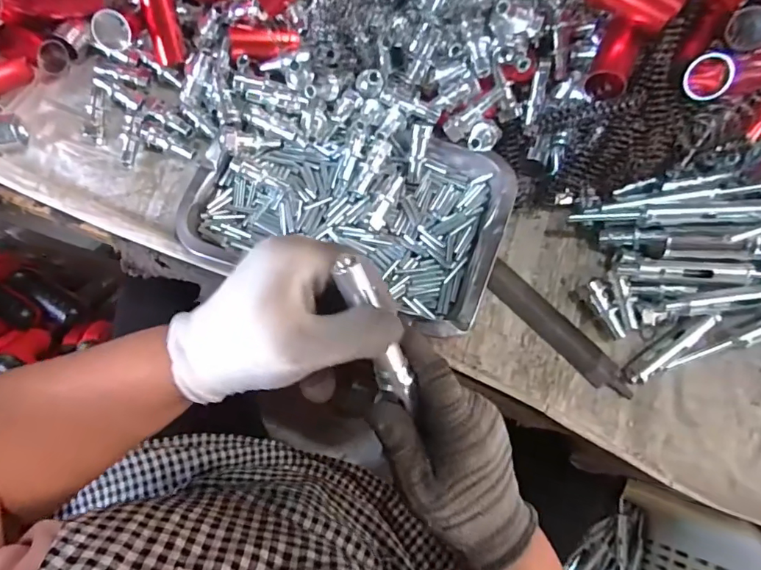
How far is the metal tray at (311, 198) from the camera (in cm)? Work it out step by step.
Opposite edges: (198, 167), (496, 254)
True size ~ 26.6 cm
Size in pixels = sqrt((496 - 198)**2 + (254 - 167)**2) = 310 px
Focal length ~ 480 px
Distance = focal length * true size / size in pixels = 480 * 26.6 / 310 = 41.2 cm
